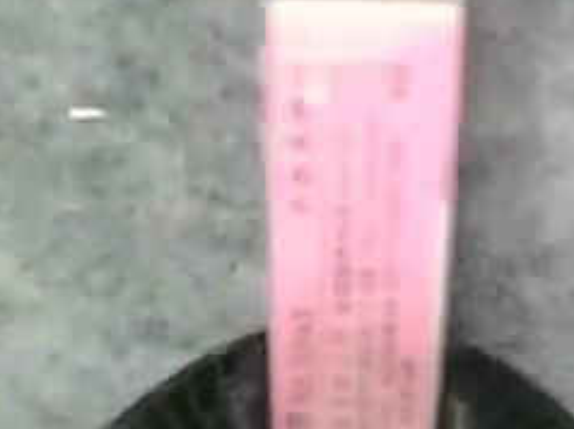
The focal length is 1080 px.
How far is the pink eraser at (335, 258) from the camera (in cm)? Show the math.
Real size ≈ 1.7 cm
Edges: (269, 256), (450, 263)
Size in the image = √((450 − 269)² + (263 − 256)²) = 181 px
Depth = focal length × real size / size in the image = 1080 × 1.7 / 181 = 10.1 cm
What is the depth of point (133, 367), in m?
0.121
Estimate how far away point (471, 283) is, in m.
0.116
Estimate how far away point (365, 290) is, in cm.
10.4
